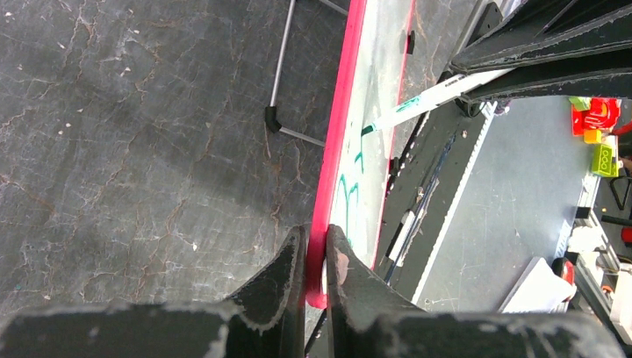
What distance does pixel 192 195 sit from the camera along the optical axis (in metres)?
0.324

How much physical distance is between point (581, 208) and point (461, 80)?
0.815 m

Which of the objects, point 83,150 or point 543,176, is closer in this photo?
point 83,150

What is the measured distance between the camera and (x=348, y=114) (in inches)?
5.68

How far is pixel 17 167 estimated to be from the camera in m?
0.255

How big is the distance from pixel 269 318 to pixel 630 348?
1.126 metres

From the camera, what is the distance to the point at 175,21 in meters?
0.319

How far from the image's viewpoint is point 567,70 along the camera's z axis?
162 mm

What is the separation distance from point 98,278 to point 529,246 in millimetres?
685

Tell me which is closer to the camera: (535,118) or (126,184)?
(126,184)

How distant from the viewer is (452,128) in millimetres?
546

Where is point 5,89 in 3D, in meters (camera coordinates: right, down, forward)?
(-0.205, -0.059, 0.253)

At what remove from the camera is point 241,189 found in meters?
0.351

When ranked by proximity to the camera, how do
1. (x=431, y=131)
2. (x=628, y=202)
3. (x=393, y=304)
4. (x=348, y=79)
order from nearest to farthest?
(x=393, y=304), (x=348, y=79), (x=431, y=131), (x=628, y=202)

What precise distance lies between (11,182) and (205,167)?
0.437 ft

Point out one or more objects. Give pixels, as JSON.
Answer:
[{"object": "wire stand", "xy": [281, 63]}]

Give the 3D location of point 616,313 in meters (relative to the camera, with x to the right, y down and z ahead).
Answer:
(0.705, 0.316, 0.864)

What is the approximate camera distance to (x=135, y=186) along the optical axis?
11.74 inches
